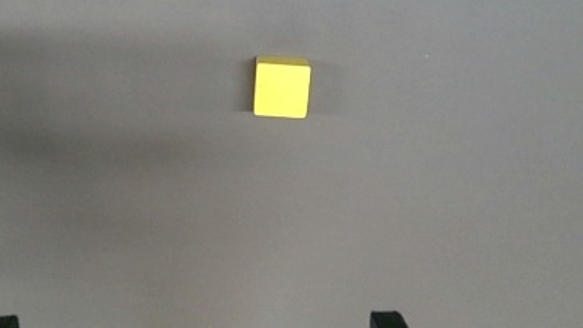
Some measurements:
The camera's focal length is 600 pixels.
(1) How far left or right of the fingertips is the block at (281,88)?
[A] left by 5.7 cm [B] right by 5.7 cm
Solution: B
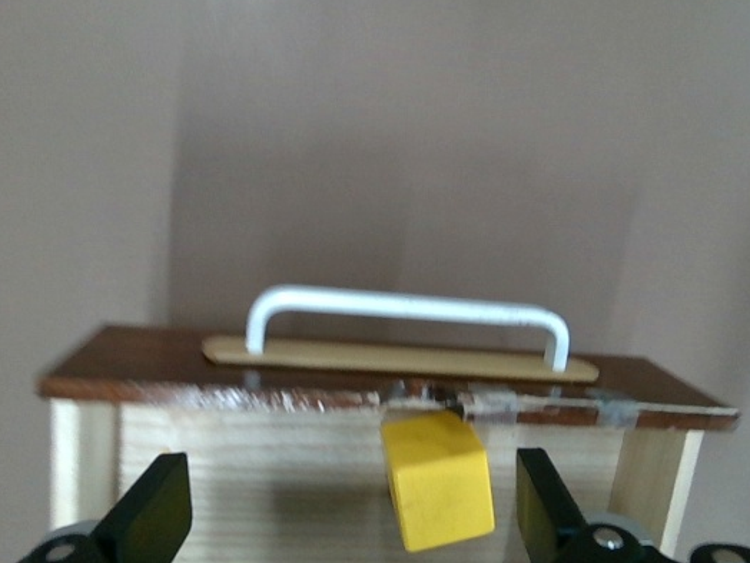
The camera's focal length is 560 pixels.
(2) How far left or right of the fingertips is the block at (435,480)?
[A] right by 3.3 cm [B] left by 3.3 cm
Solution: A
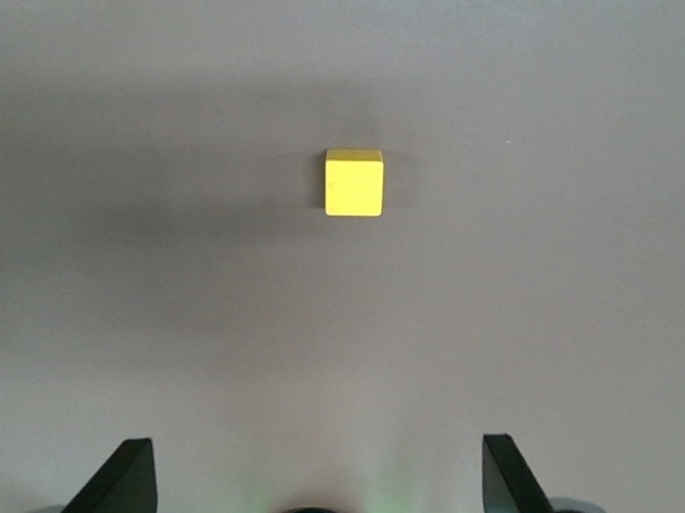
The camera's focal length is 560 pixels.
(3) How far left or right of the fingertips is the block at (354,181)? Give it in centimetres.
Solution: Right by 1.3 cm
